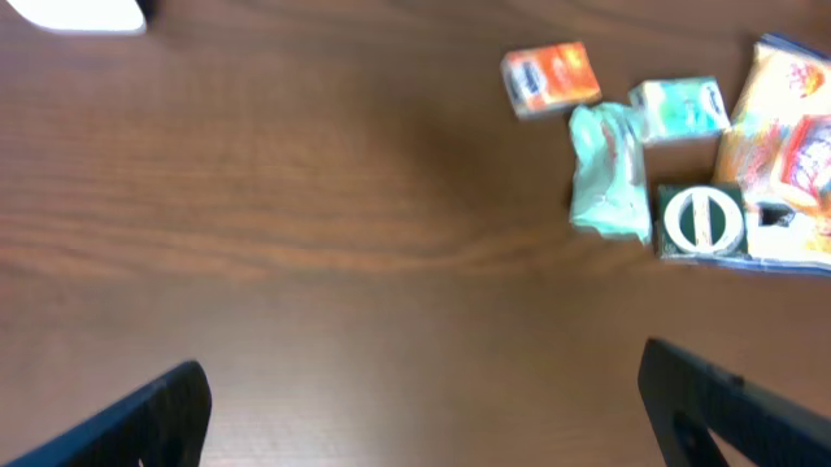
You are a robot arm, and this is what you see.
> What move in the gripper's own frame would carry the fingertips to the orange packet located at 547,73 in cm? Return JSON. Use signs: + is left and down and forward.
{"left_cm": -11.7, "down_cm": -4.5, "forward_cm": 32.2}
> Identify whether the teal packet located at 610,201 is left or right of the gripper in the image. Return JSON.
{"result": "right"}
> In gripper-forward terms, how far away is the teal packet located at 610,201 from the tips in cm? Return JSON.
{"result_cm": 25.6}
